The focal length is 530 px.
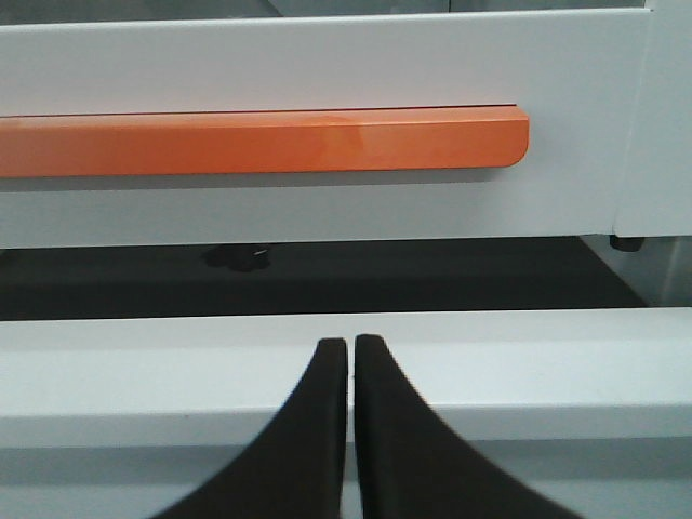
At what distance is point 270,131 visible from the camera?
0.723ft

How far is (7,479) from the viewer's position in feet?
0.81

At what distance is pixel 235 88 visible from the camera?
0.23 m

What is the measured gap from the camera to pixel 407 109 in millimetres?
235

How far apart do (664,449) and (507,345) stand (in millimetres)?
76

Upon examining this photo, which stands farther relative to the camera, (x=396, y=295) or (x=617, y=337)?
(x=396, y=295)

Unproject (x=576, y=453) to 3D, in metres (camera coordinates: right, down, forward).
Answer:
(0.101, 0.093, 0.235)

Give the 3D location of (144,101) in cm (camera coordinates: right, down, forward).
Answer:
(-8.8, -6.2, 23.6)

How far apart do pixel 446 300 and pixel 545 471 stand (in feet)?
0.38

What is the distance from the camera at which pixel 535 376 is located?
0.24m

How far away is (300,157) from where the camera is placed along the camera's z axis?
0.736 feet

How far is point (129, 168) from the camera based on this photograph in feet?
0.74

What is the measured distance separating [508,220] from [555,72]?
0.07 meters

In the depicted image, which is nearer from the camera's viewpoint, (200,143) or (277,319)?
(200,143)

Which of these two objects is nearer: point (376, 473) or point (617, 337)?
point (376, 473)

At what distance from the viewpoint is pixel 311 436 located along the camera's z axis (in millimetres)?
76

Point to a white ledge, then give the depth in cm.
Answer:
[260,373], 24.3 cm

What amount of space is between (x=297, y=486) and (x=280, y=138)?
17.4 cm
